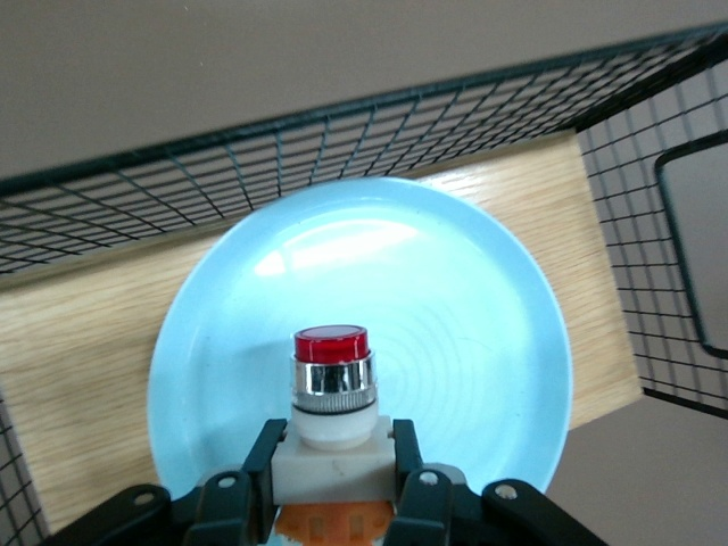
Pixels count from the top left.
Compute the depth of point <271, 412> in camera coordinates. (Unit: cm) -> 22.5 centimeters
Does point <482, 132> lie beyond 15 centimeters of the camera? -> yes
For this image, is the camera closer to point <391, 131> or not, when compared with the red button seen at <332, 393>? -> no
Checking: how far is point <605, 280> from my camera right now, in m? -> 0.299 meters
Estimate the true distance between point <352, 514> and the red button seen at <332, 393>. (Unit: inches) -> 1.4 inches
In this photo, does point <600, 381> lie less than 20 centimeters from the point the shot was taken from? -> no
